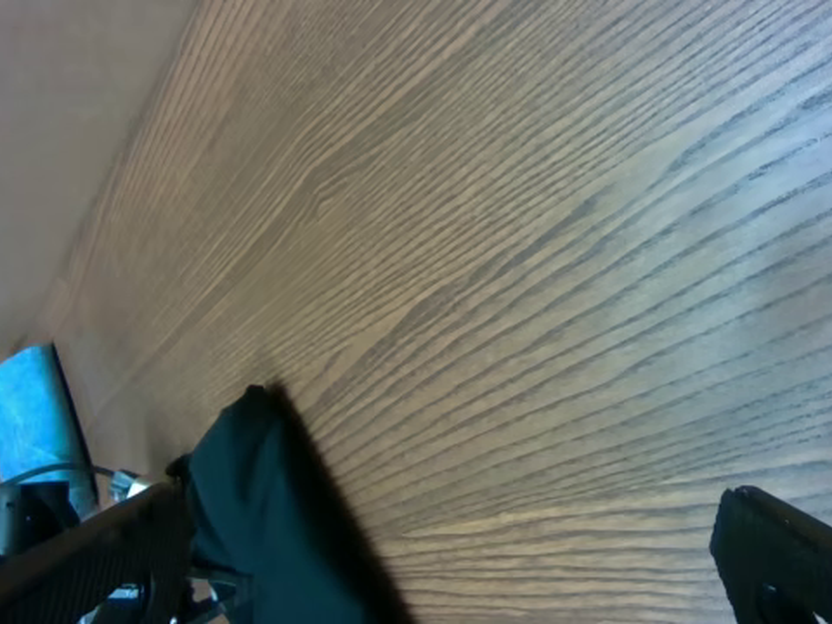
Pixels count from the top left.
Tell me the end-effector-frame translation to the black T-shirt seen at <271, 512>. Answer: 12.4 cm left; 20.9 cm down; 21.4 cm forward
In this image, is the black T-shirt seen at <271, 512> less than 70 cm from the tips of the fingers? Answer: yes
